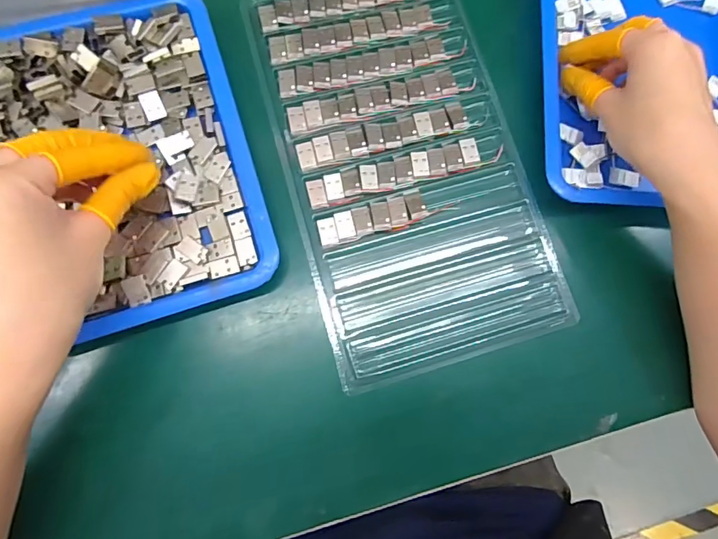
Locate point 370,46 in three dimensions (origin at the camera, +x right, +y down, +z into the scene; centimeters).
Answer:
(0.8, -16.4, 32.9)

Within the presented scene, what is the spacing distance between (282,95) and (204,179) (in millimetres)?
81

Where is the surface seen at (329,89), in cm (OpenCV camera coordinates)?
(-2.1, -12.9, 32.3)

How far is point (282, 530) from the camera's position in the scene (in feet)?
0.96

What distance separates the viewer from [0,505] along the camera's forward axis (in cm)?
25.2

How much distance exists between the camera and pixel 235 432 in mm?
305

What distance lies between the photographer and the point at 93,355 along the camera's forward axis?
1.031 feet

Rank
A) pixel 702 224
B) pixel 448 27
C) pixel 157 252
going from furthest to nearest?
pixel 448 27
pixel 157 252
pixel 702 224

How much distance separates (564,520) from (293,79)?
463mm

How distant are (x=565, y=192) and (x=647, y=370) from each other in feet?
0.45

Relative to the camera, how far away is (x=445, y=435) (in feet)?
0.97

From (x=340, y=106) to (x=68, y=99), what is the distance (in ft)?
0.59

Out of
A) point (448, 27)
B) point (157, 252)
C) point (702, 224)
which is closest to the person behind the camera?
point (702, 224)

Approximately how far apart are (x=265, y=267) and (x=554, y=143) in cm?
20.7

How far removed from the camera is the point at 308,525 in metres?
0.29

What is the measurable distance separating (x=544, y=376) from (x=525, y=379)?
0.047 ft

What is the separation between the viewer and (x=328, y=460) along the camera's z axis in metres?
0.29

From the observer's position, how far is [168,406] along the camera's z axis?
0.31 metres

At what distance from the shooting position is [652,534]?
101.8 centimetres

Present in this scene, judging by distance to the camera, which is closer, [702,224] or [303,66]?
[702,224]

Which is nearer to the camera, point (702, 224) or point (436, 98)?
point (702, 224)

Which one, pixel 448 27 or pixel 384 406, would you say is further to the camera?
pixel 448 27

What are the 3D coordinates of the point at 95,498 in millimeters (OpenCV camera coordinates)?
(-162, 141, 299)
